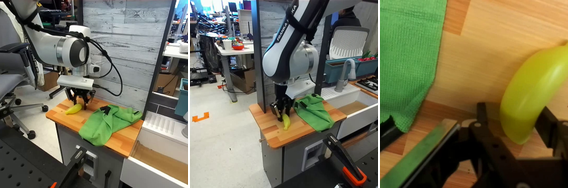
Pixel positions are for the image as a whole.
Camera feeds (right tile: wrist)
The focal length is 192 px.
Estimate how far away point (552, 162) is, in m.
0.095
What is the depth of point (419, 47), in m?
0.154
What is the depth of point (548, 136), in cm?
13.7
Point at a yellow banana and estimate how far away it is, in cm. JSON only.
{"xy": [534, 86], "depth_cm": 13.4}
